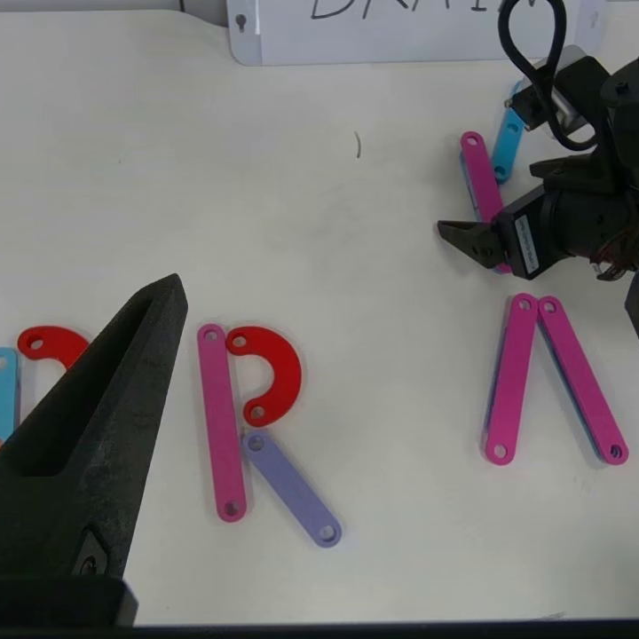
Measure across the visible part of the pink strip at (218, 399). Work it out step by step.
Actual span ≈ 13.0 cm
Opposite edges: (209, 324), (233, 521)
Span in the image = √((233 − 209)² + (521 − 324)²) = 198 px
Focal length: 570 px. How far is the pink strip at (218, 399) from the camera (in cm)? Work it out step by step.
Depth = focal length × actual span / span in the image = 570 × 13.0 / 198 = 37.4 cm
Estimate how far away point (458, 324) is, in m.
0.43
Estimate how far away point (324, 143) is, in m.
0.48
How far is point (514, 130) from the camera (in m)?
0.50
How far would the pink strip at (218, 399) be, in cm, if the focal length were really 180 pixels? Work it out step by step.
Depth = focal length × actual span / span in the image = 180 × 13.0 / 198 = 11.8 cm
